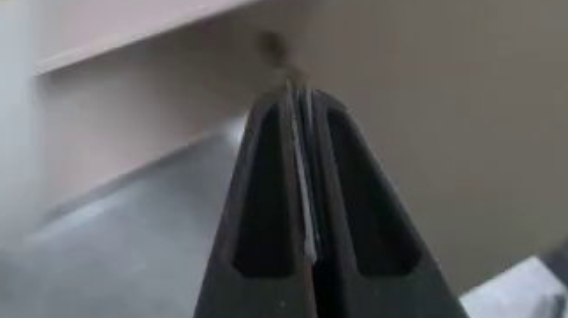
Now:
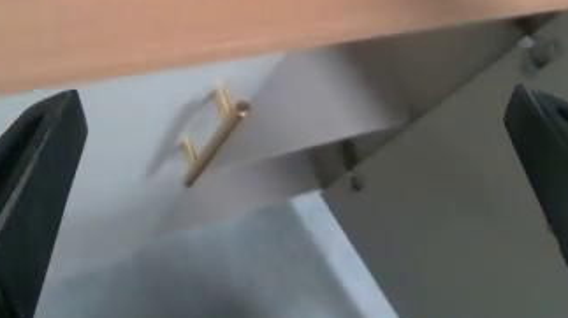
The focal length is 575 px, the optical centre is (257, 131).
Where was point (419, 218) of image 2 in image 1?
[368, 89]
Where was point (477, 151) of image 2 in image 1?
out of view
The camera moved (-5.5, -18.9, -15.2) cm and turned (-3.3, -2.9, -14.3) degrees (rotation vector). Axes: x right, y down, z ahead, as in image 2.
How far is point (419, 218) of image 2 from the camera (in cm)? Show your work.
In image 1: (368, 89)
Lens distortion: small
Corrected for the turn = (368, 89) rotated by (3.3, 2.9, 14.3) degrees = (410, 88)
Shift in y = 88 − 218 = -130 px
Pixels from centre = 88 − 131 = -43 px
Depth = (focal length × move down − pixels from centre × move ahead) ÷ shift = (575 × (-18.9) − (-43) × (-15.2)) ÷ (-130) = (-10867.5 − 653.6) ÷ (-130) = -11521.1 ÷ (-130) = 88.6 cm
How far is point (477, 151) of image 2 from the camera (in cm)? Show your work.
In image 1: out of view, so can't triangulate
Depth by eye ≈ 75.2 cm
